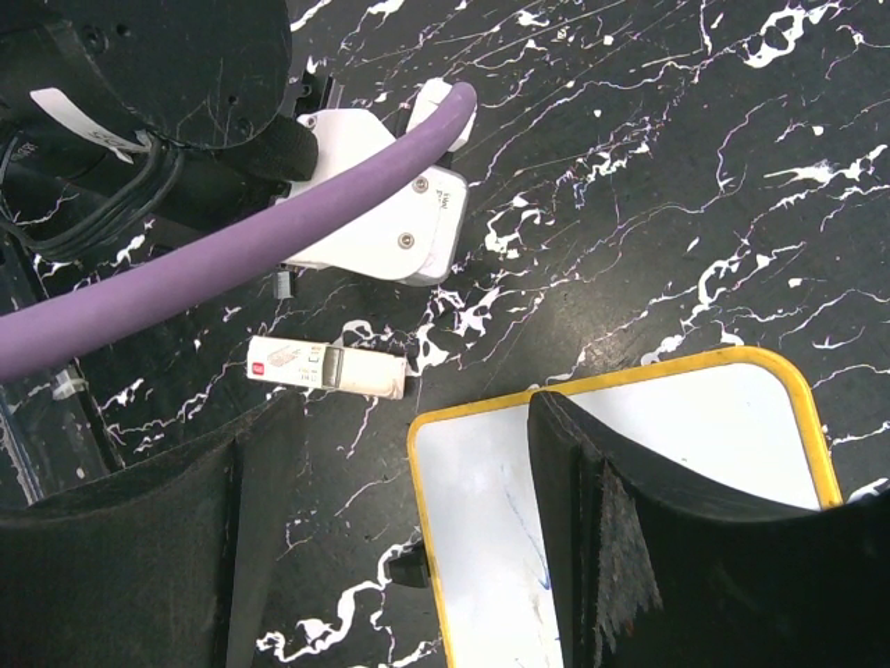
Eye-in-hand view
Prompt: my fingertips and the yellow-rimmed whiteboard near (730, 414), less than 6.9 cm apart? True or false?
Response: False.

